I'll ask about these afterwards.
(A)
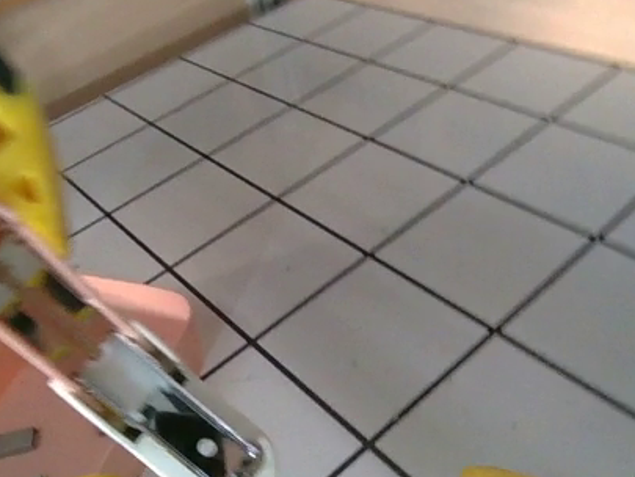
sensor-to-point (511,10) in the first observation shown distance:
60.1 cm
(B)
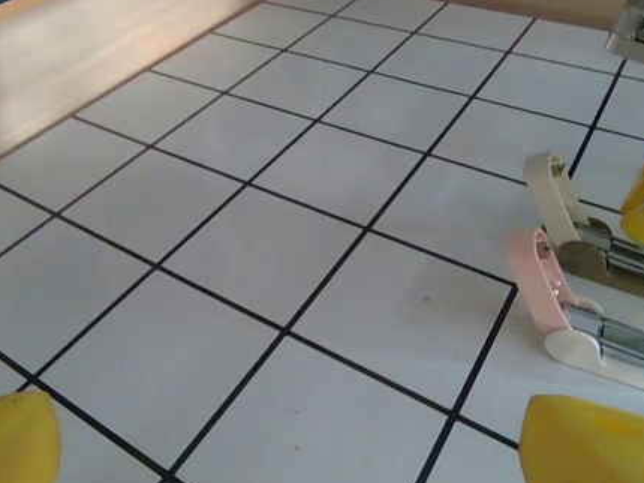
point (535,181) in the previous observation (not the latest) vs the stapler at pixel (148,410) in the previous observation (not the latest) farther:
point (535,181) in the previous observation (not the latest)
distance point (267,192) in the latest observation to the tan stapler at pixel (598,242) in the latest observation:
21.8 cm
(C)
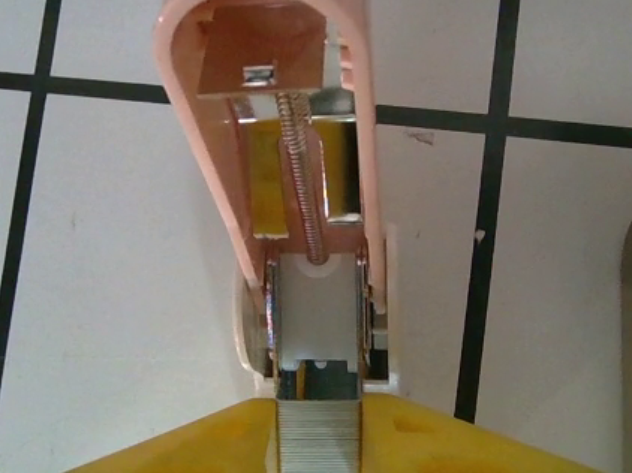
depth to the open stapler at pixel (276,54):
6.1 cm
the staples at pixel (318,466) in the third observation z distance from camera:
10.0 cm
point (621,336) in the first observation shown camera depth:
33.9 cm
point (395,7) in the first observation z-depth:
70.7 cm
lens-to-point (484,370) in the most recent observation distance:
11.6 cm
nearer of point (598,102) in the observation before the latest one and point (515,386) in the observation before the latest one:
point (515,386) in the observation before the latest one
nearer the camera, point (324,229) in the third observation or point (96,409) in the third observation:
point (324,229) in the third observation
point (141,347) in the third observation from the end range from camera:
16.2 cm
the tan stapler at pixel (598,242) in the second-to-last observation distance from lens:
36.0 cm
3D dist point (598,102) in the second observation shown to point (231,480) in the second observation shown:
43.2 cm
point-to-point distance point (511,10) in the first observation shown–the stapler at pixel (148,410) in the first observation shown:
55.8 cm
